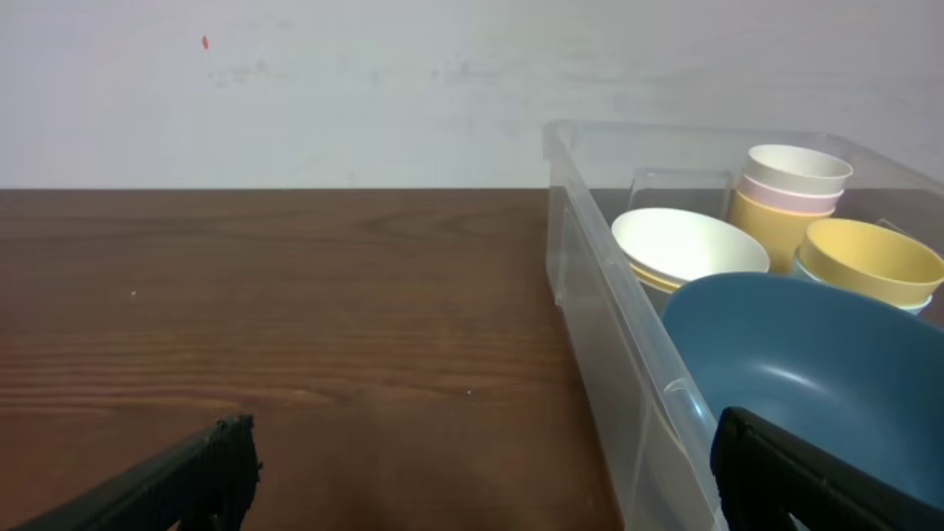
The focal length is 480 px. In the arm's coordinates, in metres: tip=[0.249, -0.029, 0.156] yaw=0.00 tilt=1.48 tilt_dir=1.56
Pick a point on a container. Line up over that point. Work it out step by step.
Container: at (595, 164)
Going straight down, the gripper lands: below the picture
Gap right in the picture ≈ 0.112 m
Gap up in the picture ≈ 0.349 m
Picture right, in the arm's axes = (cos(yaw), sin(yaw)) = (cos(0.00), sin(0.00)) = (1.000, 0.000)
Picture up, in the arm's axes = (-sin(yaw), cos(yaw)) = (0.000, 1.000)
Move = gap right × picture right + gap up × picture up = 0.112 × (1.000, 0.000) + 0.349 × (0.000, 1.000) = (0.112, 0.349) m
Goal = tip + move = (0.249, -0.029) + (0.112, 0.349) = (0.361, 0.320) m
Length of the move = √(0.112² + 0.349²) = 0.367 m
Lined up already (within 0.02 m)? 0.367 ≥ 0.02, so no
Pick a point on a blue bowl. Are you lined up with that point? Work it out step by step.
Blue bowl: at (801, 351)
Going straight down, the gripper lands: below the picture
Gap right in the picture ≈ 0.205 m
Gap up in the picture ≈ 0.154 m
Picture right, in the arm's axes = (cos(yaw), sin(yaw)) = (cos(0.00), sin(0.00)) = (1.000, 0.000)
Picture up, in the arm's axes = (-sin(yaw), cos(yaw)) = (0.000, 1.000)
Move = gap right × picture right + gap up × picture up = 0.205 × (1.000, 0.000) + 0.154 × (0.000, 1.000) = (0.205, 0.154) m
Goal = tip + move = (0.249, -0.029) + (0.205, 0.154) = (0.454, 0.125) m
Length of the move = √(0.205² + 0.154²) = 0.256 m
Lined up (within 0.02 m)? 0.256 ≥ 0.02, so no
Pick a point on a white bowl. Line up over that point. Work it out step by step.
White bowl: at (680, 244)
Going straight down, the gripper lands: below the picture
Gap right in the picture ≈ 0.180 m
Gap up in the picture ≈ 0.288 m
Picture right, in the arm's axes = (cos(yaw), sin(yaw)) = (cos(0.00), sin(0.00)) = (1.000, 0.000)
Picture up, in the arm's axes = (-sin(yaw), cos(yaw)) = (0.000, 1.000)
Move = gap right × picture right + gap up × picture up = 0.180 × (1.000, 0.000) + 0.288 × (0.000, 1.000) = (0.180, 0.288) m
Goal = tip + move = (0.249, -0.029) + (0.180, 0.288) = (0.429, 0.259) m
Length of the move = √(0.180² + 0.288²) = 0.340 m
Lined up already (within 0.02 m)? 0.340 ≥ 0.02, so no
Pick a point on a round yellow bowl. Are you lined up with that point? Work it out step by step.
Round yellow bowl: at (903, 273)
Going straight down, the gripper lands: below the picture
Gap right in the picture ≈ 0.269 m
Gap up in the picture ≈ 0.184 m
Picture right, in the arm's axes = (cos(yaw), sin(yaw)) = (cos(0.00), sin(0.00)) = (1.000, 0.000)
Picture up, in the arm's axes = (-sin(yaw), cos(yaw)) = (0.000, 1.000)
Move = gap right × picture right + gap up × picture up = 0.269 × (1.000, 0.000) + 0.184 × (0.000, 1.000) = (0.269, 0.184) m
Goal = tip + move = (0.249, -0.029) + (0.269, 0.184) = (0.518, 0.155) m
Length of the move = √(0.269² + 0.184²) = 0.326 m
Lined up (within 0.02 m)? 0.326 ≥ 0.02, so no
